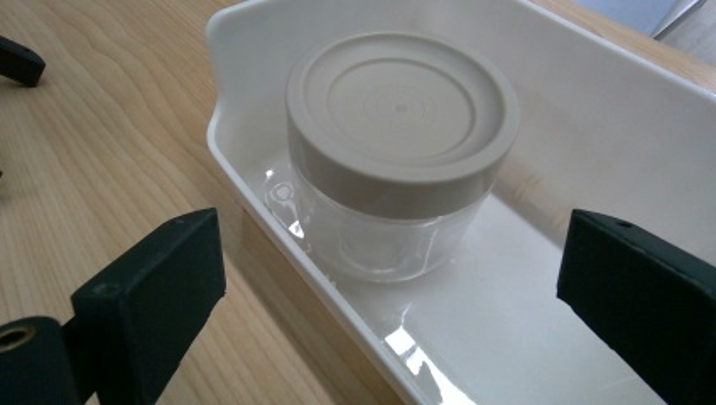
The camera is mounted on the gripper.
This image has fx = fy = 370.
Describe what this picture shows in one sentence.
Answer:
A clear jar with a beige lid sits in a white plastic tray on a wood-grain table, with black gripper jaws on either side.
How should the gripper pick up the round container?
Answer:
Close the jaws gently around its sides and lift it straight up so it clears the sides around it.
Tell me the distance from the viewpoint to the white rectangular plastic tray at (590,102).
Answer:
6.3 inches
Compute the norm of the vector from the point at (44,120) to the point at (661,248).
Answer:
12.1 inches
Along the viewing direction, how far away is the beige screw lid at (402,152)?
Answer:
4.6 inches
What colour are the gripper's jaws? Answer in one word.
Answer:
Black
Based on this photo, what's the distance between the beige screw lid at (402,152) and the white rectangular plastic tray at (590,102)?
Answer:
4.1 inches
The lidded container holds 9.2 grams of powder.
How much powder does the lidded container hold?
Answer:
It holds 9.2 grams of powder.
